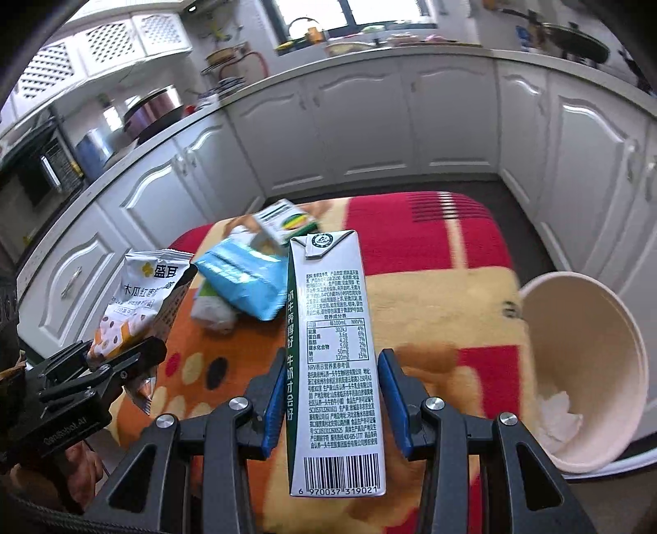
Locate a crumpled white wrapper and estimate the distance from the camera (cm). <211, 312>, 23.8 cm
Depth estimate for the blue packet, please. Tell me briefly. That's 23.2 cm.
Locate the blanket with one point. <431, 295>
